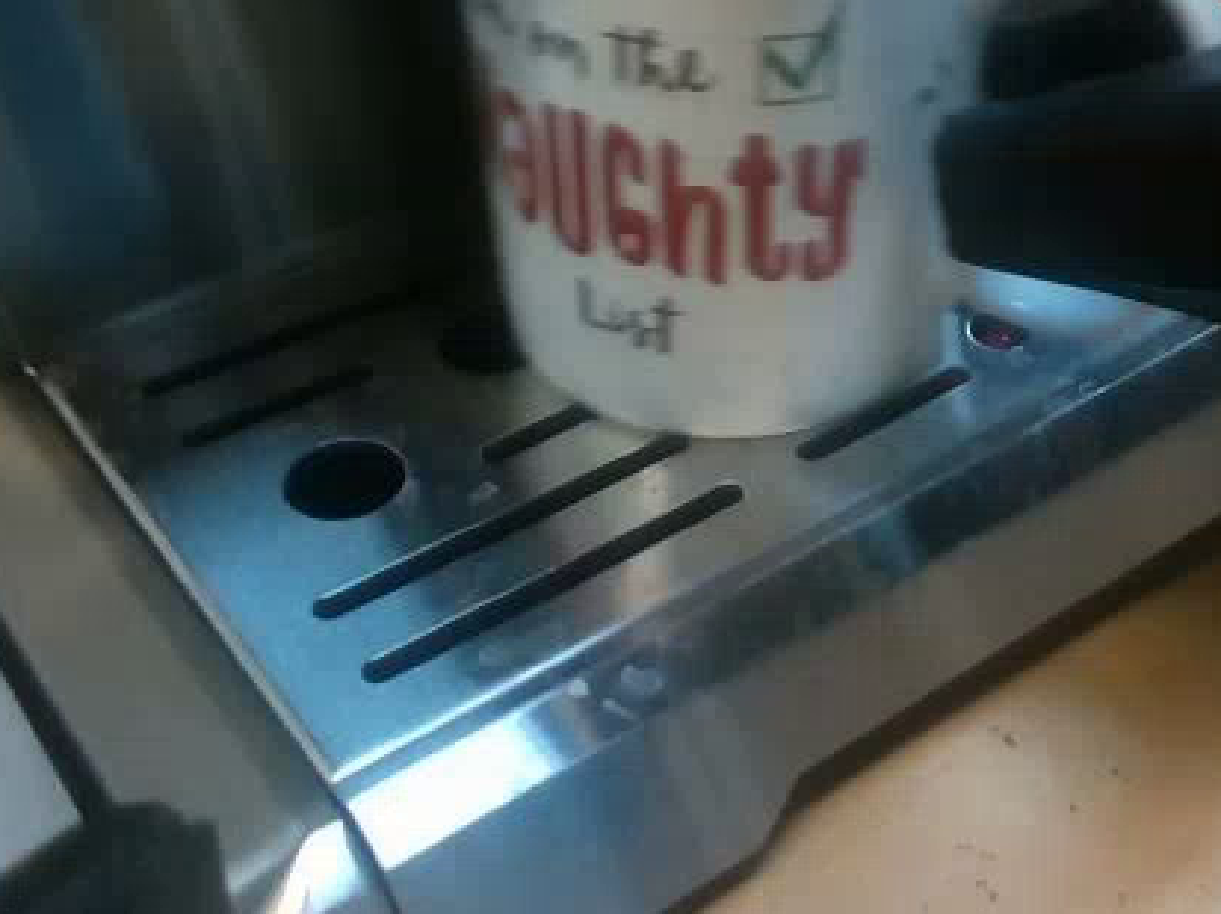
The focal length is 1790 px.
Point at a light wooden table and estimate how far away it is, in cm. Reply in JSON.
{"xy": [1219, 862], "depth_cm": 30.5}
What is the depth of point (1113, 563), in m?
0.322
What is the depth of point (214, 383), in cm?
30.0
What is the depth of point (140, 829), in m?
0.111
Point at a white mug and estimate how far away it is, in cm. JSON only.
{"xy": [687, 125], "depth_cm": 25.2}
